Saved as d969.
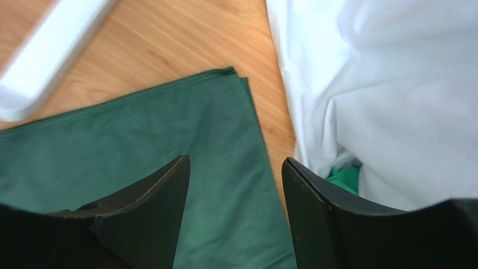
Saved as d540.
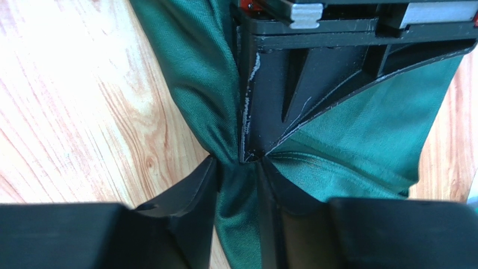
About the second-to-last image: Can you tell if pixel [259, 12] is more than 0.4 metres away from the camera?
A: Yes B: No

B

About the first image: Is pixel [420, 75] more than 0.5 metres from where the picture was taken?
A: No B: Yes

A

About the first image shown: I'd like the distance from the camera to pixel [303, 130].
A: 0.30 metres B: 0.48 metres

A

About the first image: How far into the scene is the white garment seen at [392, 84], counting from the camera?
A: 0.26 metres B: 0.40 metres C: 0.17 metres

A

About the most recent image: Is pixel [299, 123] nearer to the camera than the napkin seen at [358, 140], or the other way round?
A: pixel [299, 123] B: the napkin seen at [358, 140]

A

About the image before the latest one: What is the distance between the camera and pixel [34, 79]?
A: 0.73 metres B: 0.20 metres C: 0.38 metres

B

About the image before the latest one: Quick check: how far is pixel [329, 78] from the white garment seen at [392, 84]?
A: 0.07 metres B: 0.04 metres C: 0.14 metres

A

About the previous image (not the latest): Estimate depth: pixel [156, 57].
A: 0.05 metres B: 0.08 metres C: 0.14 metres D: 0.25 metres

D

